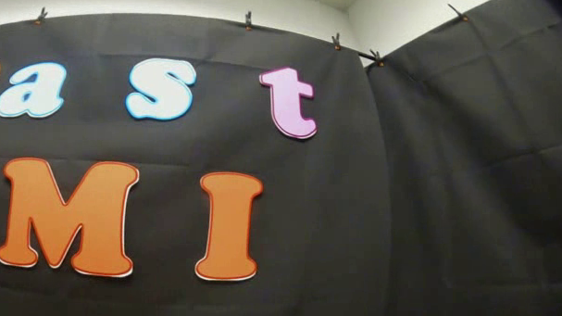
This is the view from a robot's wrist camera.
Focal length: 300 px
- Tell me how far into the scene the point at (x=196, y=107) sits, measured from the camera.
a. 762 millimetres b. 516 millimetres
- a.
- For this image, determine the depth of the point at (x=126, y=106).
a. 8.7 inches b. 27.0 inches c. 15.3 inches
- b.
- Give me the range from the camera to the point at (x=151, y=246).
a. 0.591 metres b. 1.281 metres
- a.
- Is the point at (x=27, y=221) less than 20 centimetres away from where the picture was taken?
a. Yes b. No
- b.
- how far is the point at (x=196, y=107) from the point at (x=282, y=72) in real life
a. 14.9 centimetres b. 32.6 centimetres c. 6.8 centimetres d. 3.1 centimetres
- b.
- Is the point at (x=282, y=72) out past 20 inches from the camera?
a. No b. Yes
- b.
